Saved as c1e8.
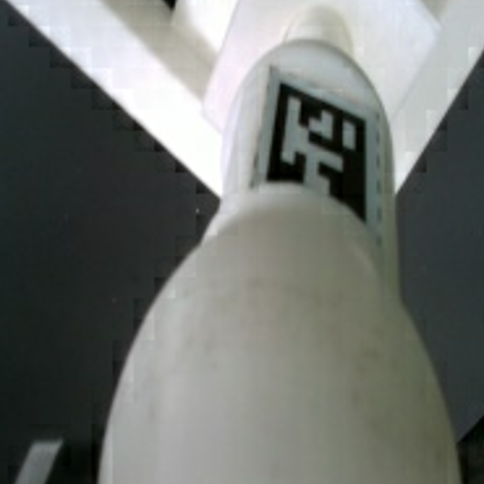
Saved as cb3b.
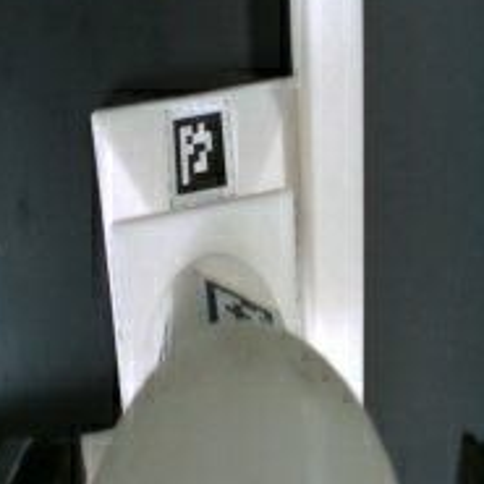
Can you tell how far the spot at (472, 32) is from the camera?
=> 19.2 cm
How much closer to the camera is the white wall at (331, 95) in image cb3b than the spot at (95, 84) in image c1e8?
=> 5.5 cm
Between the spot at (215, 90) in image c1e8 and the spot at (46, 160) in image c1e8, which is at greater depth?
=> the spot at (46, 160) in image c1e8
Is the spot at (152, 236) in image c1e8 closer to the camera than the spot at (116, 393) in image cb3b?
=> no
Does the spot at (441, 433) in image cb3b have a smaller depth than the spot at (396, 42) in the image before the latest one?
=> no
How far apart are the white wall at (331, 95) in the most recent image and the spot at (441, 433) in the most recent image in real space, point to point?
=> 13.4 cm
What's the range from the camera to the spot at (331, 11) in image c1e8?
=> 13.0 cm
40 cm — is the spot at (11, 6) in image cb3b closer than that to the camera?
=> yes
